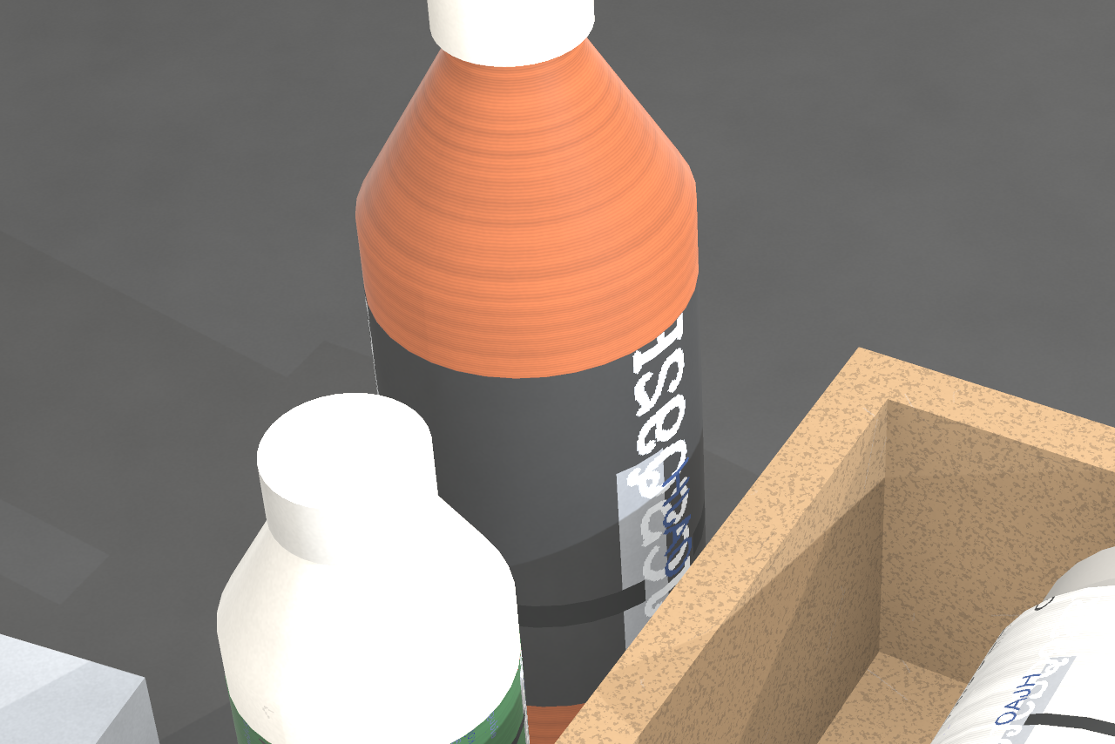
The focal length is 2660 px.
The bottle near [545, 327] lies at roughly 48.8 cm from the camera.
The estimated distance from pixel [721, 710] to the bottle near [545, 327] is 8.0 cm.
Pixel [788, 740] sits 54.0 cm from the camera.
